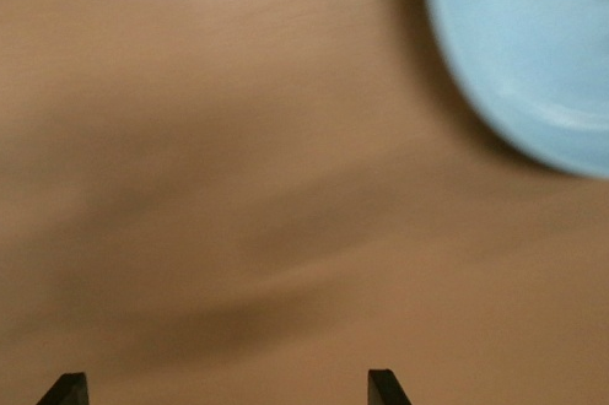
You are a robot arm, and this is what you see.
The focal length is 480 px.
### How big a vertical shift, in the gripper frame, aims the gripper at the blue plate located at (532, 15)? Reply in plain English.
In end-effector coordinates, the vertical delta from the gripper's pointing axis to the blue plate is 13.2 centimetres up.

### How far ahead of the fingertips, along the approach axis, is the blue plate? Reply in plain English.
Moving straight along its axis, the tool tip reaches the level of the blue plate after 4.1 centimetres.

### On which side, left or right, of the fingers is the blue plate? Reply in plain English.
Measured against the claw, the blue plate lies right.

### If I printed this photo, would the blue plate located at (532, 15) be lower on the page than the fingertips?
No.

